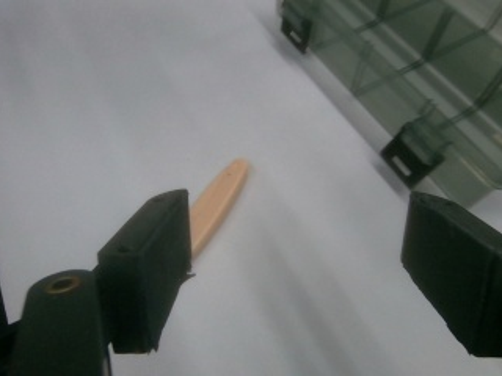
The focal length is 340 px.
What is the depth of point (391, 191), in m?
0.189
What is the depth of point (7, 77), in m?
0.226
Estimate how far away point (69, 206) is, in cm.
18.4
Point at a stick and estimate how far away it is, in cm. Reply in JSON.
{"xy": [218, 201], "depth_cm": 17.7}
